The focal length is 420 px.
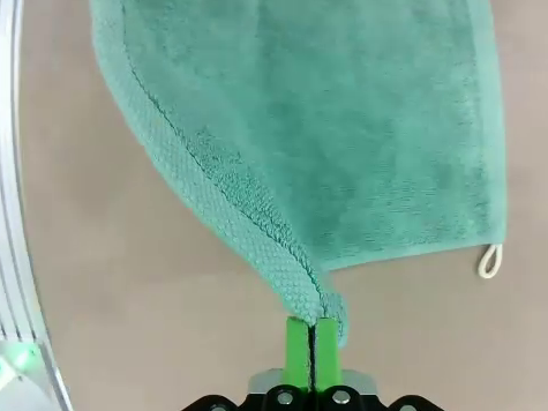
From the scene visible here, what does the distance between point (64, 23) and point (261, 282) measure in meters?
0.261

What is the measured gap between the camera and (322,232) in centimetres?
31.0

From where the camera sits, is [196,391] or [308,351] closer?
[308,351]

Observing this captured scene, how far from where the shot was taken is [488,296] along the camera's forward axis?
0.321 metres

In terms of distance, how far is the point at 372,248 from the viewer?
313 mm

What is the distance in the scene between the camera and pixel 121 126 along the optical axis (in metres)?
0.299

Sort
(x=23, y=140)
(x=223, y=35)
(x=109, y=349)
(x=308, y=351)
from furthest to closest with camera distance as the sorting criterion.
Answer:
(x=109, y=349) → (x=23, y=140) → (x=223, y=35) → (x=308, y=351)

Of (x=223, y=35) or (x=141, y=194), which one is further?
(x=141, y=194)

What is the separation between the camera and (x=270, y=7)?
27.2cm

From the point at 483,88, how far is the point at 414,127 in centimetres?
6.6

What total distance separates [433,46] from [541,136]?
4.65 inches

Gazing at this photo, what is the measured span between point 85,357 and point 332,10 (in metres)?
0.360

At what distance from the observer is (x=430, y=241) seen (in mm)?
310

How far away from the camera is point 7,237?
18.54 inches

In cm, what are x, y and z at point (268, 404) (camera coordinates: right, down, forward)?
(-0.2, 5.1, 9.9)

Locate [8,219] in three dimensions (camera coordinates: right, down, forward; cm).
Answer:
(-34.5, 1.4, 46.6)

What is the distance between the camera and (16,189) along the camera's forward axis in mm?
456

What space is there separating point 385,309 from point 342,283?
0.045 metres

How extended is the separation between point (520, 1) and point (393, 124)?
0.153m

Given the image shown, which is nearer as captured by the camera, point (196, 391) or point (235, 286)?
point (235, 286)

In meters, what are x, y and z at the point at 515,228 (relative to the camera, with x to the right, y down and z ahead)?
(0.199, 0.017, 0.306)

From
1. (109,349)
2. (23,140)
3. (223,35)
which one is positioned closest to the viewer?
(223,35)

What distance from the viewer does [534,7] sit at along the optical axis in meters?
0.265
